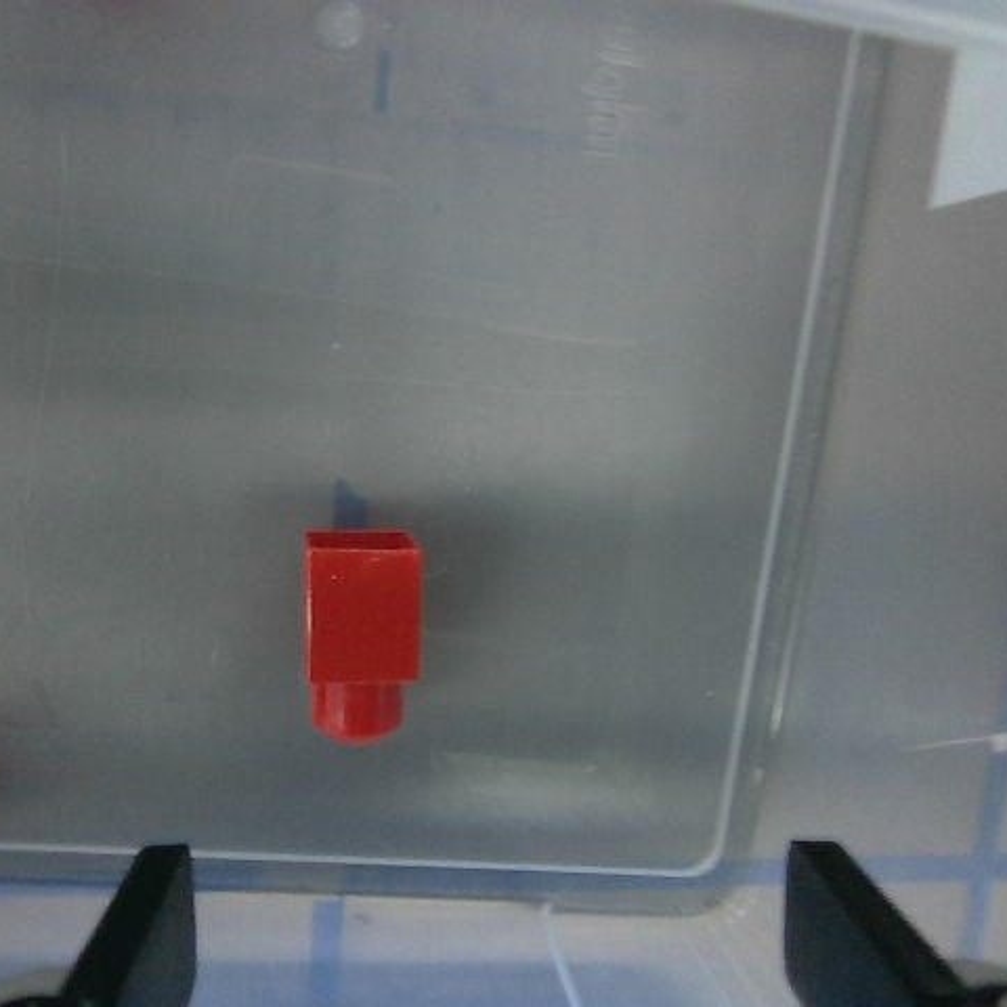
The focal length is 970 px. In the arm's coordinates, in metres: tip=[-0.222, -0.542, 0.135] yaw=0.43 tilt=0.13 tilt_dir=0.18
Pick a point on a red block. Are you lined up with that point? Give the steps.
Red block: at (366, 661)
Going straight down, the gripper lands at: (414, 667)
Offset right in the picture ≈ -0.013 m
Offset up in the picture ≈ 0.003 m
Picture right, in the arm's axes = (cos(yaw), sin(yaw)) = (cos(0.43), sin(0.43)) = (0.909, 0.417)
Picture up, in the arm's axes = (-sin(yaw), cos(yaw)) = (-0.417, 0.909)
Move = offset right × picture right + offset up × picture up = -0.013 × (0.909, 0.417) + 0.003 × (-0.417, 0.909) = (-0.013, -0.003) m
Target = tip + move = (-0.222, -0.542) + (-0.013, -0.003) = (-0.235, -0.545) m
Length of the move = √((-0.013)² + (-0.003)²) = 0.013 m
Lined up (within 0.02 m)? 0.013 < 0.02, so yes
